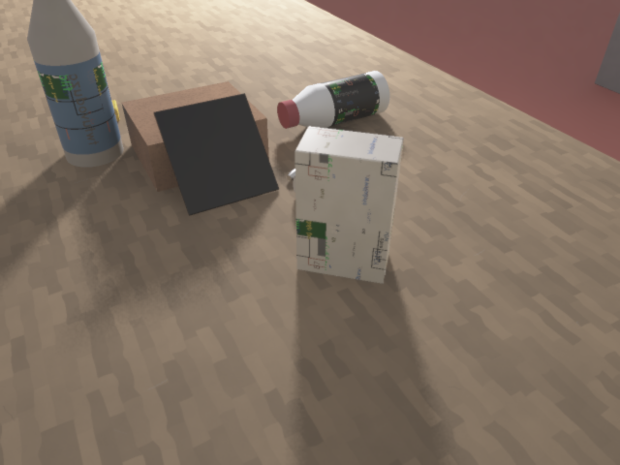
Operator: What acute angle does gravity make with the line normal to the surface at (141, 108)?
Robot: 0 deg
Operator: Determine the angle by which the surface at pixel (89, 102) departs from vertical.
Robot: 0 deg
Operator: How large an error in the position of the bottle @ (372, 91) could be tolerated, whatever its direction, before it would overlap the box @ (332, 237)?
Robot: 18.0 cm
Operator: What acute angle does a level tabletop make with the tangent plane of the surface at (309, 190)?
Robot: 90 deg
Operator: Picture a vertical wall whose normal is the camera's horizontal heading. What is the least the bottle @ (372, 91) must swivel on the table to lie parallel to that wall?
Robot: 30 deg
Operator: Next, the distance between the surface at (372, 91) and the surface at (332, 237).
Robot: 27.5 cm
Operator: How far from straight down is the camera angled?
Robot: 52 deg
